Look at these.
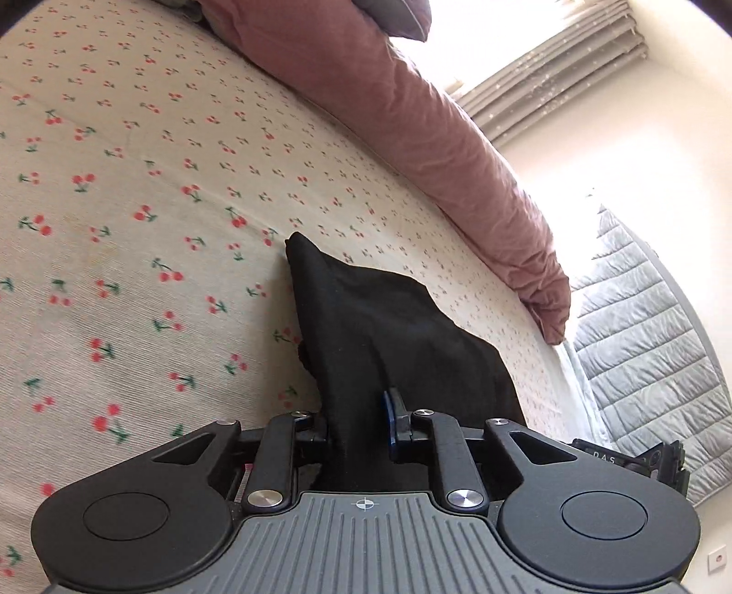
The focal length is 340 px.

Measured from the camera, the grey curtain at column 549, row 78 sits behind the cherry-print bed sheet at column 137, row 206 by 168.2 cm.
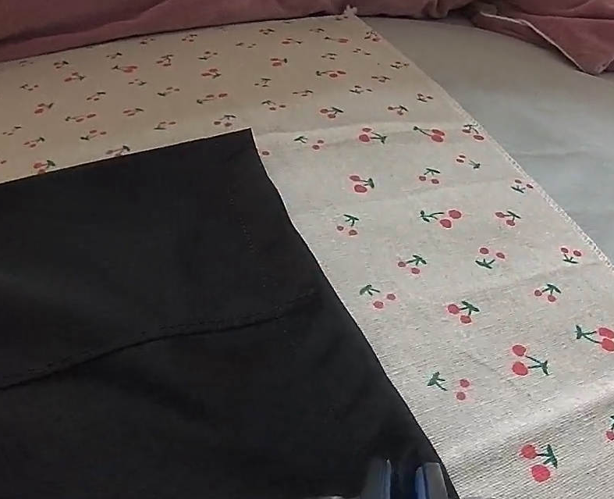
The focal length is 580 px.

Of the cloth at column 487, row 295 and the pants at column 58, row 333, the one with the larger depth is the cloth.
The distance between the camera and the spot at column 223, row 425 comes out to 16.4 cm.
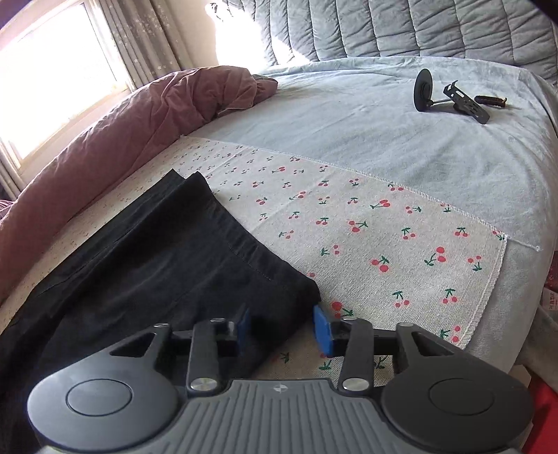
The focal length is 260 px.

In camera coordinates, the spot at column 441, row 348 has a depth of 6.8 cm.
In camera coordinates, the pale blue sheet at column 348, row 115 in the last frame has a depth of 39.9 cm.
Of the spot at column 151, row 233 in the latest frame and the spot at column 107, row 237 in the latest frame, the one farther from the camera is the spot at column 107, row 237 in the latest frame.
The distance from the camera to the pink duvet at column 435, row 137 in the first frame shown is 52.5 cm.
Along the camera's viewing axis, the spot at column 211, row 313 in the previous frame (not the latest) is 19.7 cm out.
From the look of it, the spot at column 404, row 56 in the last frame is 52.3 cm from the camera.
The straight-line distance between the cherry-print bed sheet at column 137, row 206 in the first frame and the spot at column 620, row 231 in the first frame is 191.6 cm.
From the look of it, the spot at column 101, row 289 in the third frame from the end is 11.9 cm from the camera.
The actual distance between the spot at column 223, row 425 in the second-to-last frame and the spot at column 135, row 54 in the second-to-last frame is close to 31.0 cm.
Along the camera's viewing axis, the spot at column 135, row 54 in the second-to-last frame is 38.8 cm out.
